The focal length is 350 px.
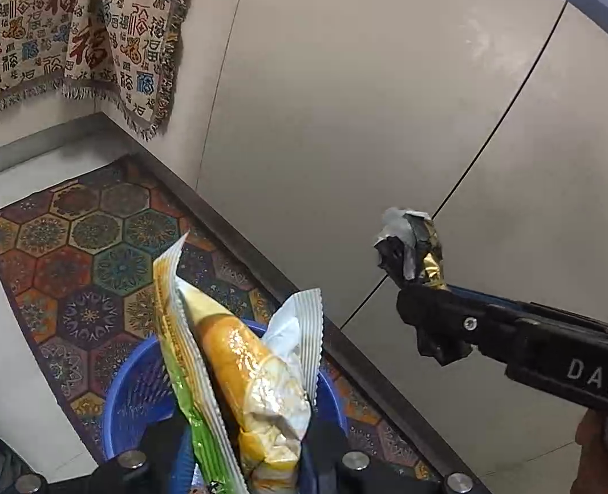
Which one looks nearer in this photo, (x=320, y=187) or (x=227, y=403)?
(x=227, y=403)

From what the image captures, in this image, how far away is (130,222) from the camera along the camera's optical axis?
28.32 inches

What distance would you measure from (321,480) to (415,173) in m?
0.400

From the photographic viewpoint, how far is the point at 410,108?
382 mm

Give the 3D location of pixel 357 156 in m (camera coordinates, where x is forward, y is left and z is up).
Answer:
(0.454, -0.074, 0.121)

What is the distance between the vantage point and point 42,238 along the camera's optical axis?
23.68 inches

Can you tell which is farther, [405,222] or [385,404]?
[385,404]

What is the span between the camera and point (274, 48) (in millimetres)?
451

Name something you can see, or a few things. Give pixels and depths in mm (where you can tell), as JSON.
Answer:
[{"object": "patterned rug", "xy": [88, 258], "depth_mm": 615}, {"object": "blue trash basket", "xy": [135, 401]}]

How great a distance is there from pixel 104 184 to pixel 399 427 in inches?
34.85

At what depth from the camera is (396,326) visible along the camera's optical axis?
52.8cm

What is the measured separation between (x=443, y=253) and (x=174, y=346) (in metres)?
0.407

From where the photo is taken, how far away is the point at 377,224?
480 millimetres

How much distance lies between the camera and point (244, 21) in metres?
0.454

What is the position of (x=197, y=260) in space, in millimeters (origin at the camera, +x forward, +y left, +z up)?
(719, 224, -26)

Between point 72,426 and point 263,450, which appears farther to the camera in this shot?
point 72,426

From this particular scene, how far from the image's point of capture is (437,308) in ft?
0.444

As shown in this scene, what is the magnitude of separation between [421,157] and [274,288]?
0.425m
